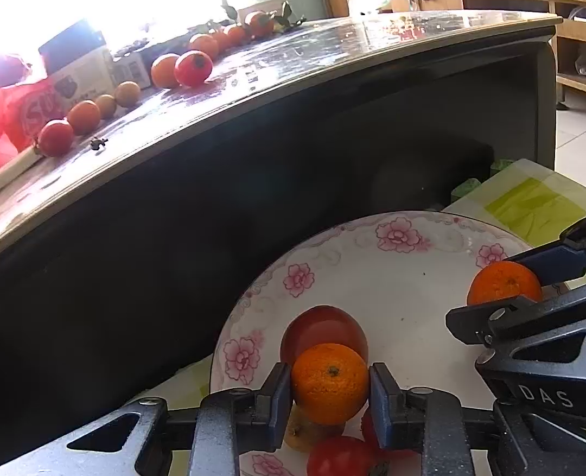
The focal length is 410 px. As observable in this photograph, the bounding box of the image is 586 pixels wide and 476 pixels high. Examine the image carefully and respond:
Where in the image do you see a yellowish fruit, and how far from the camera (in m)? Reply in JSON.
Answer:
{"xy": [303, 433], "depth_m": 0.160}

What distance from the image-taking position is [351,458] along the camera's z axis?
0.14 meters

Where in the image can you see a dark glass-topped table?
(280,71)

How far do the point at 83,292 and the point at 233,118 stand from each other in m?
0.12

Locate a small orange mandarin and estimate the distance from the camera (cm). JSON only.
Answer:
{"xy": [330, 383], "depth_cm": 13.3}

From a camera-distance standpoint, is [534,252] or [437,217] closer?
[534,252]

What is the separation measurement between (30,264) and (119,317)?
0.201 feet

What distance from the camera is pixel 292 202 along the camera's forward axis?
0.758ft

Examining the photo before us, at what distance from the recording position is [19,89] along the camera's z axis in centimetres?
37.1

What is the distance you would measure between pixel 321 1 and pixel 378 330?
9.445 ft

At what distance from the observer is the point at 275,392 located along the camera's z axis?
4.64 inches

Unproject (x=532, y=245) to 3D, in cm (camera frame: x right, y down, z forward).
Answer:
(15.4, 0.2, 23.1)

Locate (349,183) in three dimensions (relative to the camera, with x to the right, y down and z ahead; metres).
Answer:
(0.034, -0.033, 0.243)

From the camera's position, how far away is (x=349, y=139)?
22.9 cm

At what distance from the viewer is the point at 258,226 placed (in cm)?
22.7

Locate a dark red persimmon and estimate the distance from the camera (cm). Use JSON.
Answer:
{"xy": [325, 328], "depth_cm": 18.1}

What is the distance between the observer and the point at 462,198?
27.8 cm

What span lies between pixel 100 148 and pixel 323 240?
0.14 meters

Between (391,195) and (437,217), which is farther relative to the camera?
(391,195)

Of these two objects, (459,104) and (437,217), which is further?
(459,104)

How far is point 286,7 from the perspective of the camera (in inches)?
22.63
